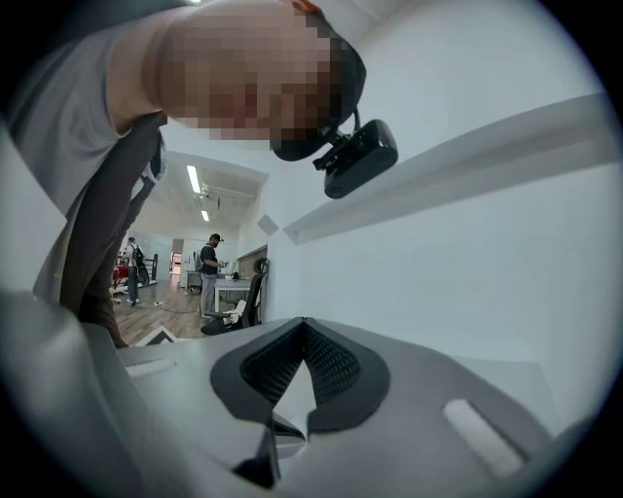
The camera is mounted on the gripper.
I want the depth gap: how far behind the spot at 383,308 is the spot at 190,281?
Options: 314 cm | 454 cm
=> 314 cm
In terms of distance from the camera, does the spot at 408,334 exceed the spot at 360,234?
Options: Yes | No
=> No
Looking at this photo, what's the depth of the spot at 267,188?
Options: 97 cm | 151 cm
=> 151 cm
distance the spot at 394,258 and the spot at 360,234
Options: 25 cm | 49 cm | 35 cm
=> 25 cm
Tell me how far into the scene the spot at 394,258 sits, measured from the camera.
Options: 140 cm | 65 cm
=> 65 cm
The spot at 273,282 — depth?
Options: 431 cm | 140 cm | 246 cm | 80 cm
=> 140 cm
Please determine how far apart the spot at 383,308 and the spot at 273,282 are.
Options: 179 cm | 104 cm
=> 104 cm
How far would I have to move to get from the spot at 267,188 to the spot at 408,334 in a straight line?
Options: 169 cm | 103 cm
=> 169 cm
